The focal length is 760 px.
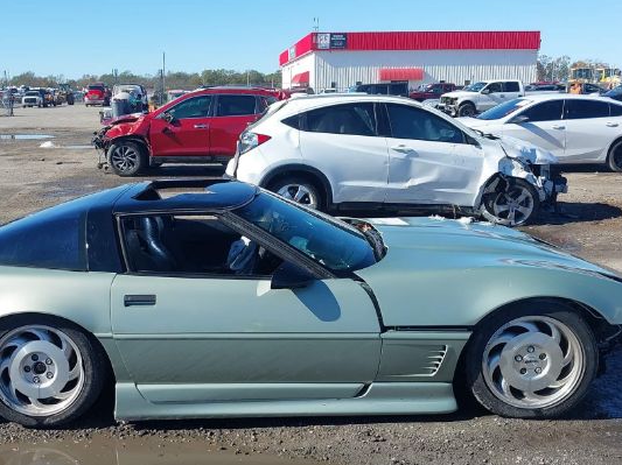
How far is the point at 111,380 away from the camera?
423 centimetres

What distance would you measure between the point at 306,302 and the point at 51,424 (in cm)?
156

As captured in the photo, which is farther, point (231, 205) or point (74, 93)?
point (74, 93)

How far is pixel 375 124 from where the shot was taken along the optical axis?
9604mm

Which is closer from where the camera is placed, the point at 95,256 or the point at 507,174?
the point at 95,256

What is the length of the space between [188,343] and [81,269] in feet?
2.37

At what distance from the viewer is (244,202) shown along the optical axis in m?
4.42

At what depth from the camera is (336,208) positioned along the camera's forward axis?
32.0 feet

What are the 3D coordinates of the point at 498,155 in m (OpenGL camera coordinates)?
(2.26, 0.93, -9.45)

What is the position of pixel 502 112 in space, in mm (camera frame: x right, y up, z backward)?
(3731, 2353, -15357)

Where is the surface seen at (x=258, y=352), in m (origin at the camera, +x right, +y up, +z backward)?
(-0.27, -0.62, -3.95)

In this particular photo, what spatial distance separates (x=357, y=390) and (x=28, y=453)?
1763 millimetres

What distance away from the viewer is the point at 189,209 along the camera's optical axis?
4.23m

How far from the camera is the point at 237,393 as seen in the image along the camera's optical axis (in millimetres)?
4015

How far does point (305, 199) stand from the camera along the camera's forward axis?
956 cm

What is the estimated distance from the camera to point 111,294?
3.95 metres

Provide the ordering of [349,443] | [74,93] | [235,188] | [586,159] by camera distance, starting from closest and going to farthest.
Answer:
[349,443], [235,188], [586,159], [74,93]

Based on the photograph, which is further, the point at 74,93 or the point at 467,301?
the point at 74,93

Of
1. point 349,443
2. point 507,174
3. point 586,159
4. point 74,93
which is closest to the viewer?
point 349,443

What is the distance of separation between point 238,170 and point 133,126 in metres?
6.16

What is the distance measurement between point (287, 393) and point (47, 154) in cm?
1742

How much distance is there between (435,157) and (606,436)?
5639 millimetres

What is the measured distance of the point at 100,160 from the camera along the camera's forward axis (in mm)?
17718
